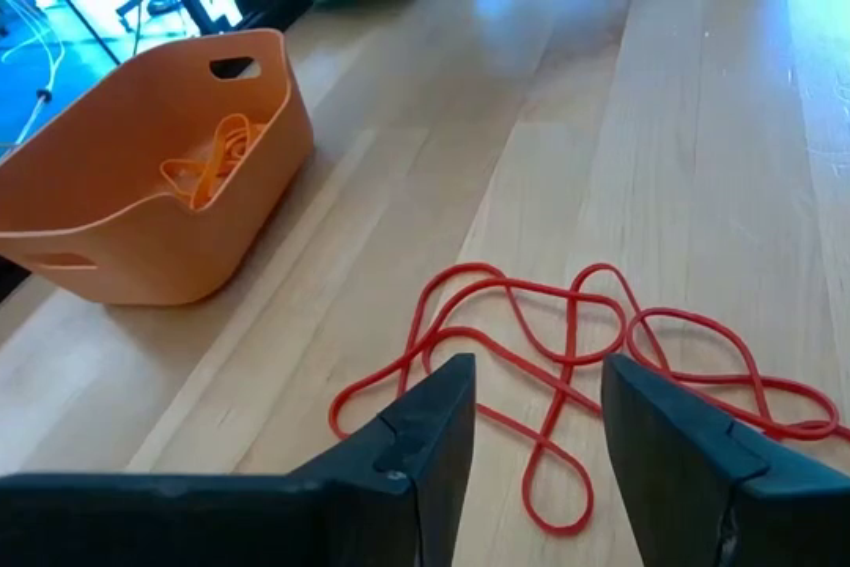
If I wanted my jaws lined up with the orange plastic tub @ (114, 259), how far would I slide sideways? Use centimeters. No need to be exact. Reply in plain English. The left/right gap between the gripper fingers and the orange plastic tub @ (114, 259) measures 16cm to the left.
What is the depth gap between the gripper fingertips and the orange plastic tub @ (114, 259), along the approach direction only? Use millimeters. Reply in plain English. The remaining forward travel before the fingers are even with the orange plastic tub @ (114, 259) is 89mm.
